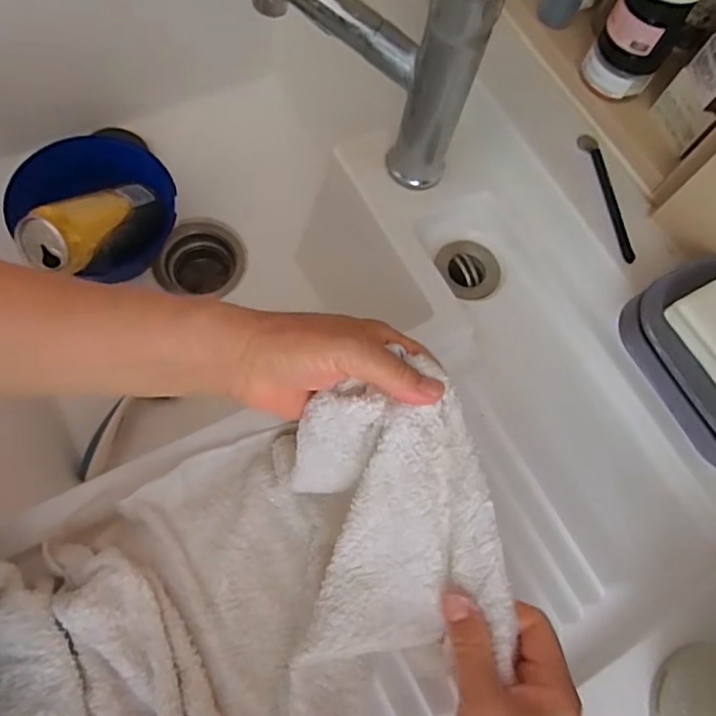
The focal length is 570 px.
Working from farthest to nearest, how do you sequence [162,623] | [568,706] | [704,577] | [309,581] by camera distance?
[704,577] > [309,581] > [162,623] > [568,706]

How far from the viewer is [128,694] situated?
342 millimetres

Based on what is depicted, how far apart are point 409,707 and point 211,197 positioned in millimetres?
653

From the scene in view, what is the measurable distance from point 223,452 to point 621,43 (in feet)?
1.406

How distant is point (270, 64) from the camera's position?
714 millimetres

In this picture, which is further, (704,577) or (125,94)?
(125,94)

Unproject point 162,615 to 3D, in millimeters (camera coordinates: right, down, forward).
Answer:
(-120, 158, 349)

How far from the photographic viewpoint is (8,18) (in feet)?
1.939

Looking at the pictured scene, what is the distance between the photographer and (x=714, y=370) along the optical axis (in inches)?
15.53

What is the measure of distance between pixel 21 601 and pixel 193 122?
61.1cm

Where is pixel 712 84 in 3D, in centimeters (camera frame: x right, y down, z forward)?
(25.6, -19.7, 41.0)

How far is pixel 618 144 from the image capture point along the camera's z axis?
489 mm

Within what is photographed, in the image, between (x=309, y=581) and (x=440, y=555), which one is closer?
(x=440, y=555)

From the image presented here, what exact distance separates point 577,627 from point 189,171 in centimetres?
68.7

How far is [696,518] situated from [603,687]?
0.145 metres

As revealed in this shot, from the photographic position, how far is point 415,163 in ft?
1.642

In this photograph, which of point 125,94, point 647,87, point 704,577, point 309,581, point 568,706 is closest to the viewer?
point 568,706

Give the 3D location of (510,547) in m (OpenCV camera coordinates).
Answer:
(0.117, 0.145, 0.437)

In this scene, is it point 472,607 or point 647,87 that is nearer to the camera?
point 472,607

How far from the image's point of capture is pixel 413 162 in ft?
1.644

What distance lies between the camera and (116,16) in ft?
2.060

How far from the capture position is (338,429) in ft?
1.084

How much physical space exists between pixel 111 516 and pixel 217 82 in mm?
570
